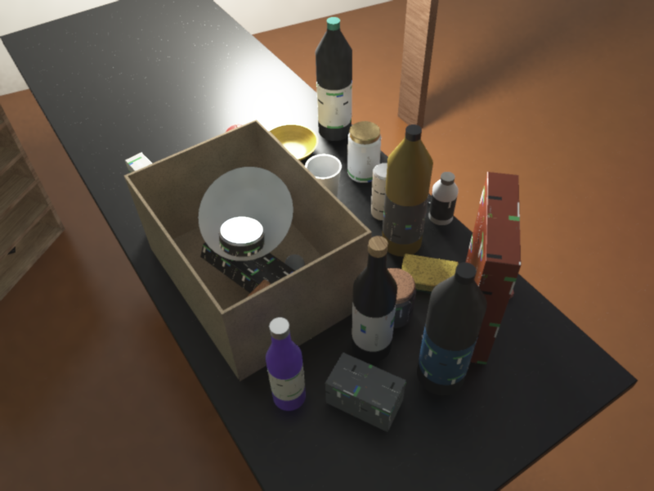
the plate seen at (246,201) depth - 1.2 metres.
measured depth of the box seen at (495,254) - 0.9 metres.
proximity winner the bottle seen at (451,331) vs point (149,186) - The bottle seen at (451,331).
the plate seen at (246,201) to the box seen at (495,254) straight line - 0.5 metres.
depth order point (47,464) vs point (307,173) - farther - Point (47,464).
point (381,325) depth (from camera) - 1.1 metres.
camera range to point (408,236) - 1.3 metres.
